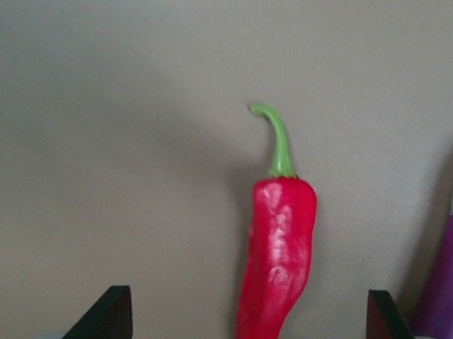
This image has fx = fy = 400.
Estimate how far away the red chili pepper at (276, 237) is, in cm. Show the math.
Physical span ≈ 3.7 cm
Endpoints: (250, 236), (312, 240)
Apparent span = √((312 − 250)² + (240 − 236)²) = 62 px
Depth = focal length × physical span ÷ apparent span = 400 × 3.7 ÷ 62 = 23.9 cm
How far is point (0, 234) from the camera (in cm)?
26.2
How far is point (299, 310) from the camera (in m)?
0.273
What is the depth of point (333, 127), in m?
0.259
